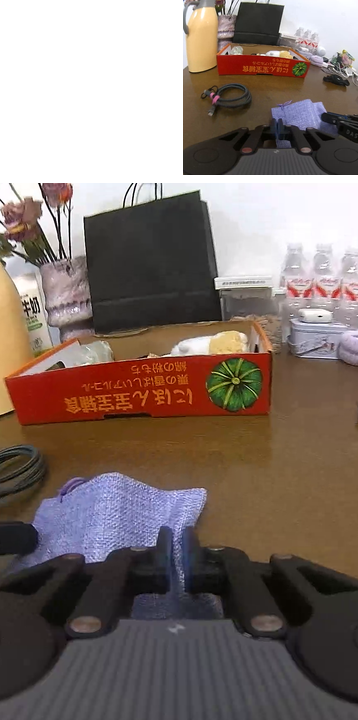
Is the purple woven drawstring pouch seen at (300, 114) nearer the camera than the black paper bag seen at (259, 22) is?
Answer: Yes.
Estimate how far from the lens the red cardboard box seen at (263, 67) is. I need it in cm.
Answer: 31.4 cm.
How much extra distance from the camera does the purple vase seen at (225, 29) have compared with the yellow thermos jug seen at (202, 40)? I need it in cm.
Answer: 18.6 cm.
